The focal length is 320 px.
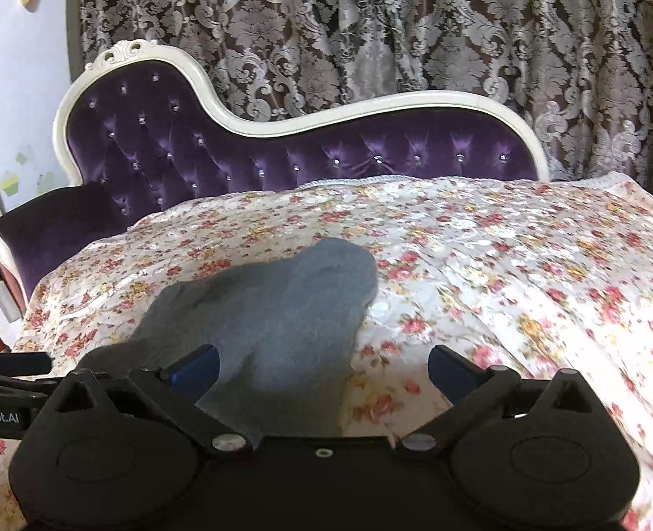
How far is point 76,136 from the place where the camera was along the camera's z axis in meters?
0.61

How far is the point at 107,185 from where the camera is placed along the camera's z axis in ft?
2.27

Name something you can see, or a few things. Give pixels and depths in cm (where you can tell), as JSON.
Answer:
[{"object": "floral cloth", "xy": [495, 271], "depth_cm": 30.9}, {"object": "patterned curtain", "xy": [409, 42]}]

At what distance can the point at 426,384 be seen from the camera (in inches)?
7.75

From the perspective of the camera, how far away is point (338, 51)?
0.61 meters

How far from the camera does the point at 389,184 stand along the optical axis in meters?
0.58

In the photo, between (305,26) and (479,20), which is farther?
(305,26)

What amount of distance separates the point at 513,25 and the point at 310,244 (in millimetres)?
671

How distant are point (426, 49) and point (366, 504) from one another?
0.79 meters

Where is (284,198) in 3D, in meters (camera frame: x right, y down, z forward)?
(-0.082, -0.131, 0.622)

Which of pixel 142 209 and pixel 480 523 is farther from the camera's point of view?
pixel 142 209

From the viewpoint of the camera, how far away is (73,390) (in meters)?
0.06

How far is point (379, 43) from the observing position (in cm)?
56.6

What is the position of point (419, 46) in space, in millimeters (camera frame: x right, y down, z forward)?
(211, -497, 585)

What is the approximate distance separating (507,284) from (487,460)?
28.4 centimetres

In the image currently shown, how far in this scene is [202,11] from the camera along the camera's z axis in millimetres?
615

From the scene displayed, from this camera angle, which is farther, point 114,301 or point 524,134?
point 524,134

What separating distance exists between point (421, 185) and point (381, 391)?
458mm
